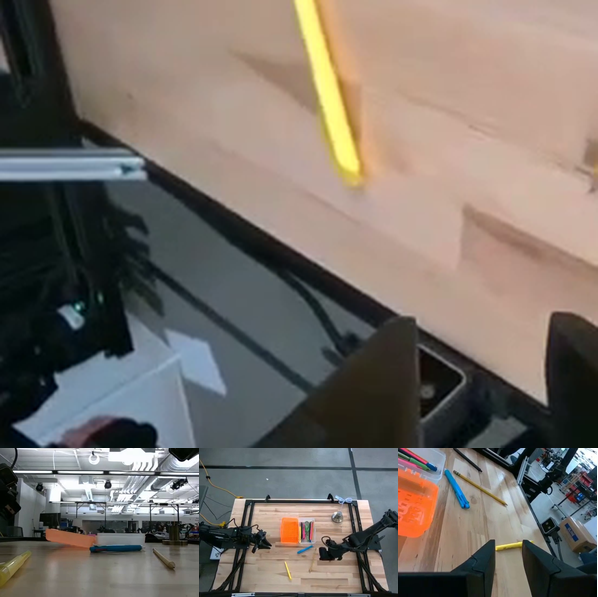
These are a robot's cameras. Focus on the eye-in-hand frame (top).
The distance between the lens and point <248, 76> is 0.425 m.
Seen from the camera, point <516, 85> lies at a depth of 0.276 m.
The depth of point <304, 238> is 0.448 m.
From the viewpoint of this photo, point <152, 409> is 3.342 m away.
